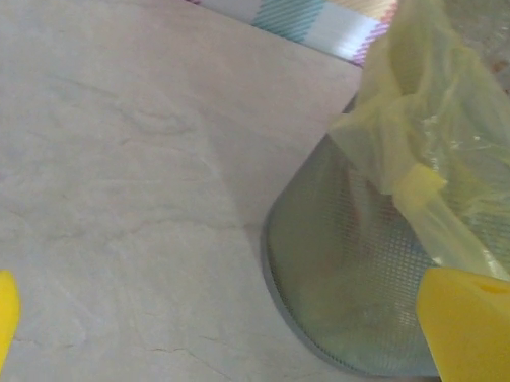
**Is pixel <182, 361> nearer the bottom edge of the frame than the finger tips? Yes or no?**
yes

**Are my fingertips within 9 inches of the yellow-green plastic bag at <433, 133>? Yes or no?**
yes

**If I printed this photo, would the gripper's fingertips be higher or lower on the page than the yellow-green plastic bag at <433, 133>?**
lower

